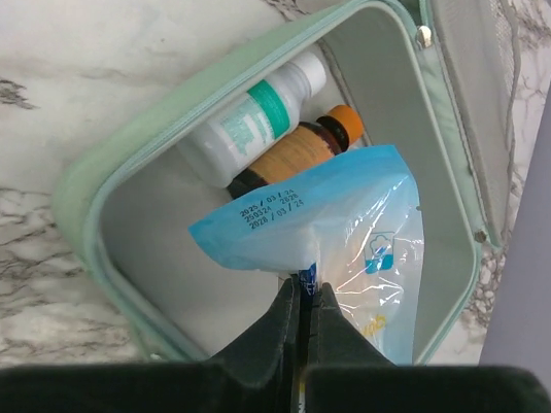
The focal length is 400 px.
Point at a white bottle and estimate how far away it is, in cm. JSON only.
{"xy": [222, 145], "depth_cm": 21.4}
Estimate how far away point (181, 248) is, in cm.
25.5
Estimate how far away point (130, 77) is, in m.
0.225
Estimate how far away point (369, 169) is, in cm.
14.8
